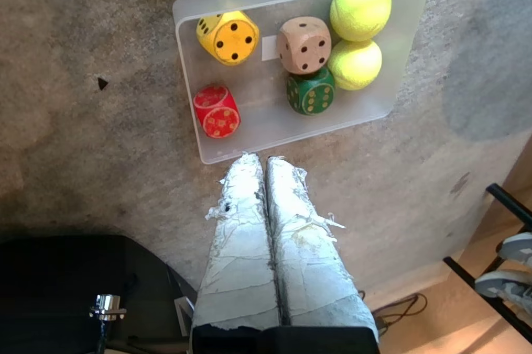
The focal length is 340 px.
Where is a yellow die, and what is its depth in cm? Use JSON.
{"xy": [228, 37], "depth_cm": 34.2}
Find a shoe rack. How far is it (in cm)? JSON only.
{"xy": [528, 218], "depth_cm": 82.2}
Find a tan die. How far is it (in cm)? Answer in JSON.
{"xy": [304, 45], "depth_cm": 37.5}
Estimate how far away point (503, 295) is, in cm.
100.2
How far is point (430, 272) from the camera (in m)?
1.26
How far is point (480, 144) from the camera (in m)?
0.74
